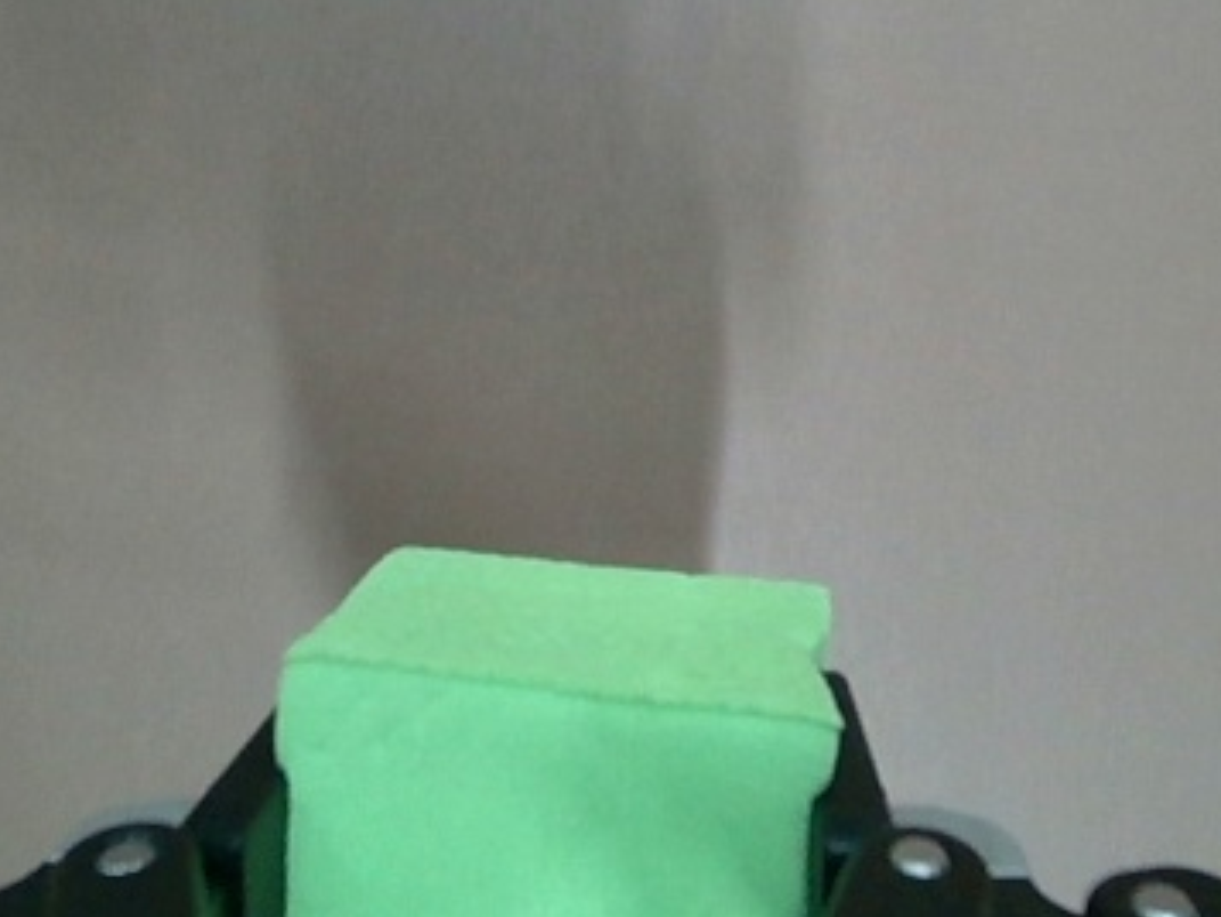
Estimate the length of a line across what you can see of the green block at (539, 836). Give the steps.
Actual size ≈ 5.1 cm
Opposite edges: (292, 814), (806, 860)
Size in the image = sqrt((806 - 292)^2 + (860 - 814)^2) = 516 px
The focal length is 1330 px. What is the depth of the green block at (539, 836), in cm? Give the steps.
Depth = focal length * actual size / size in the image = 1330 * 5.1 / 516 = 13.1 cm
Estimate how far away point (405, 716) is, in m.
0.129
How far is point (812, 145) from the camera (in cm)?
23.4
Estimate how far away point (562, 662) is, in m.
0.135
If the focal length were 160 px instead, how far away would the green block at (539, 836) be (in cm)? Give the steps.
Depth = focal length * actual size / size in the image = 160 * 5.1 / 516 = 1.6 cm
